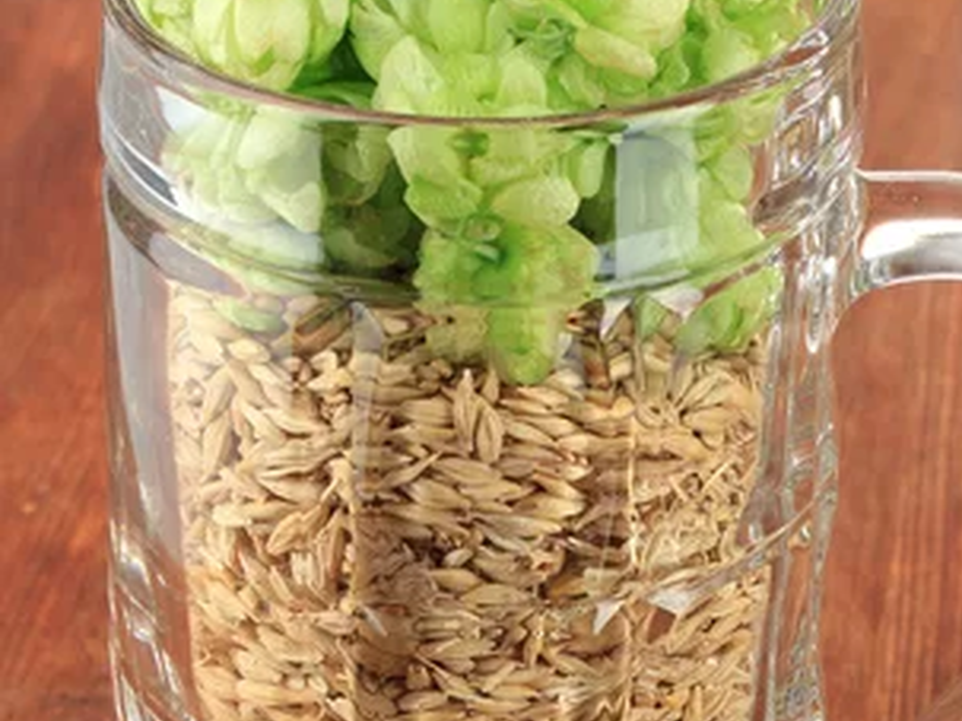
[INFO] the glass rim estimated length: 90 millimetres
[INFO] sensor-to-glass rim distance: 592 millimetres
